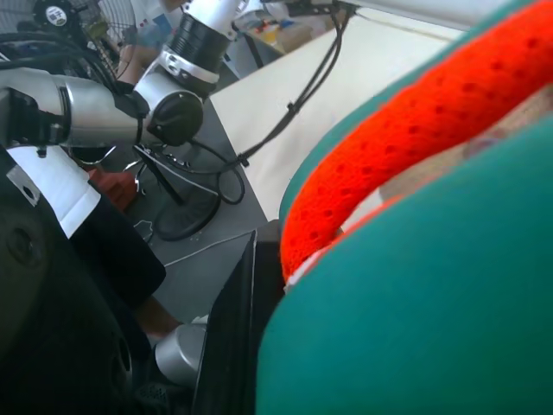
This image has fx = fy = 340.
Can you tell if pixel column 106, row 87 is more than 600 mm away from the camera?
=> no
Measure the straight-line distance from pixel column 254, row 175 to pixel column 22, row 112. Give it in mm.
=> 271 mm
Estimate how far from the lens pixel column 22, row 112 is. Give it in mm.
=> 267 mm
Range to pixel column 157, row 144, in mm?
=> 365 mm
